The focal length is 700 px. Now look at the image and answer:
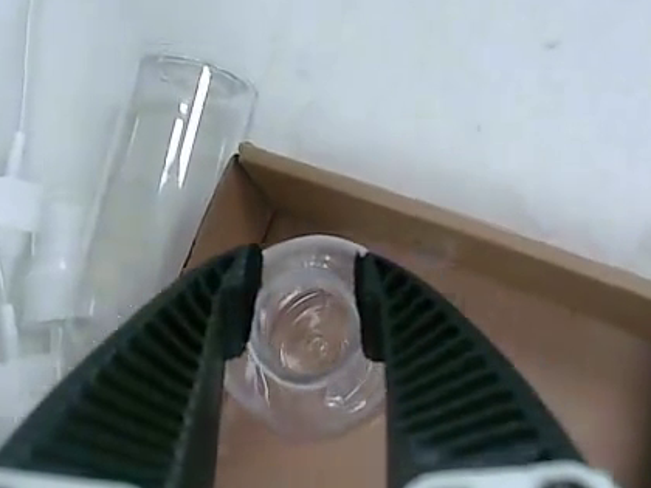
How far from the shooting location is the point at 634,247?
0.726 feet

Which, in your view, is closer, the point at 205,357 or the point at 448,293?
the point at 205,357

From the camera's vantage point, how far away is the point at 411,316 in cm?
12.2

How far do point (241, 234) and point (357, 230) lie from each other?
0.037m

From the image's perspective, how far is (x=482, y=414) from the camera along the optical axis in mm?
98

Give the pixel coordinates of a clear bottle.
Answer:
(309, 350)

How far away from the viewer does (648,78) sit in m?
0.230

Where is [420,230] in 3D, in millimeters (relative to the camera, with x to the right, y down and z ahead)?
(26, -4, 191)

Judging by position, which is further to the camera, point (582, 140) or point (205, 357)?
point (582, 140)

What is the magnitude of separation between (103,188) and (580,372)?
17.4 centimetres

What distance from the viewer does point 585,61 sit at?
0.234 metres

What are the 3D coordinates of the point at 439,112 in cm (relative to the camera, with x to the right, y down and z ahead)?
(4.0, -4.6, 24.0)

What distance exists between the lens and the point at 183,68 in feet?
0.848

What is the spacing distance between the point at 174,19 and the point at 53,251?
0.098 meters

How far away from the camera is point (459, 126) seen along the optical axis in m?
0.238

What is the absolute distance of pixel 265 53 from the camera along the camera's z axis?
255 millimetres

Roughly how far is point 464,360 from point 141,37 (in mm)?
204

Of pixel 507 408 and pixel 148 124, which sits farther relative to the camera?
pixel 148 124

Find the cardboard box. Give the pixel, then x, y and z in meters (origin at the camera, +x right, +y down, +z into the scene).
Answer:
(471,248), at (0.040, 0.001, 0.190)
